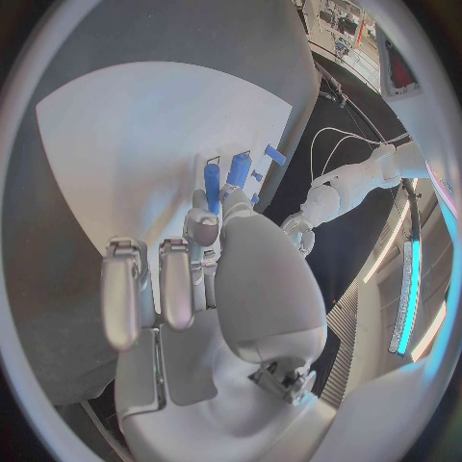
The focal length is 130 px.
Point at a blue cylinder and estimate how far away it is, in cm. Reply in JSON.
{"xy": [241, 164], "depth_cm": 14.3}
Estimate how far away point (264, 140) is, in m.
0.213
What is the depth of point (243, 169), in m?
0.148
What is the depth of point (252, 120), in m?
0.153
